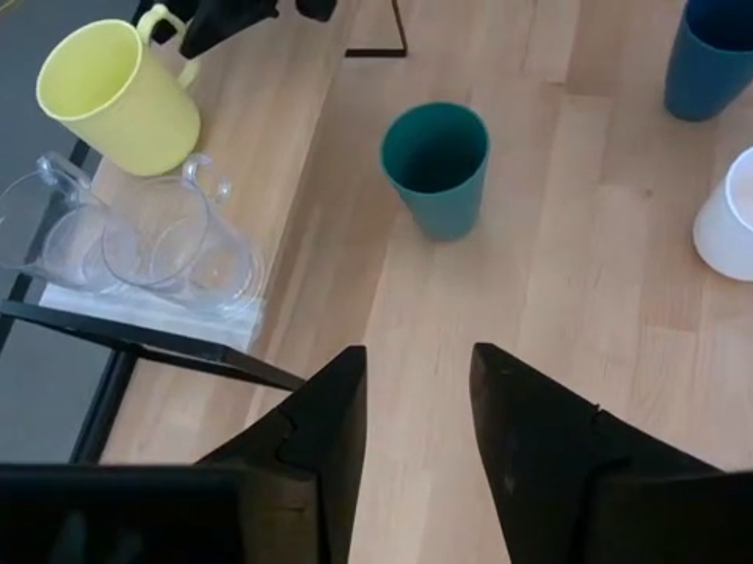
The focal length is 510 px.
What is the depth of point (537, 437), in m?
0.071
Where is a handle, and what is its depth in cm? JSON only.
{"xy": [190, 71], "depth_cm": 42.9}
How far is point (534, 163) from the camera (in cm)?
50.4
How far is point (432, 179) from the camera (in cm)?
48.8
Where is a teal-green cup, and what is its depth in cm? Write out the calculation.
Position in the image: (433, 151)
Endpoints: (435, 102), (435, 238)
Apparent span = 238 − 102 = 136 px
Actual span ≈ 12.2 cm
Distance from the camera = focal length × actual span ÷ apparent span = 510 × 12.2 ÷ 136 = 45.8 cm
